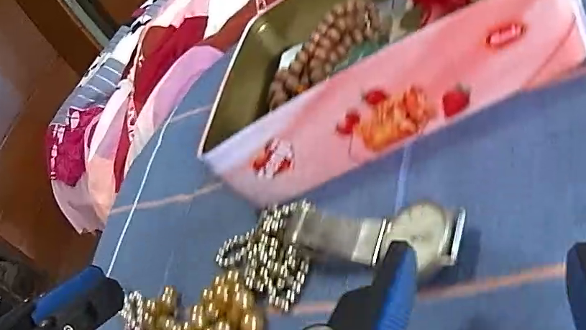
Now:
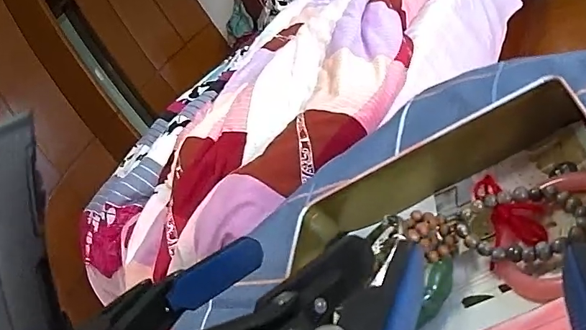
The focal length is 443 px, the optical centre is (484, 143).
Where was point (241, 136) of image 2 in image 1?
[202, 20]
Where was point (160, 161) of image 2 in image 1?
[123, 60]
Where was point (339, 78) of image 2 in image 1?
out of view
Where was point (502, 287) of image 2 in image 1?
hidden
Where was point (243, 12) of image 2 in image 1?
out of view
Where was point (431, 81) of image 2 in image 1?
out of view
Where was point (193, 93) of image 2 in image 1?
out of view
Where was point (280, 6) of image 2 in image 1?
out of view
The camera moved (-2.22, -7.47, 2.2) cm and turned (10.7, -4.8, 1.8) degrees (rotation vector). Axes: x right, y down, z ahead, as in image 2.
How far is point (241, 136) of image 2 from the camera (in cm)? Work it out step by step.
Same point in image 1: (202, 20)
Lens distortion: too large to triangulate
Depth by eye: about 83.2 cm
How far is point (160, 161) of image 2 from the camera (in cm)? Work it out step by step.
Same point in image 1: (123, 60)
Lens distortion: too large to triangulate
Depth by eye: about 107.9 cm
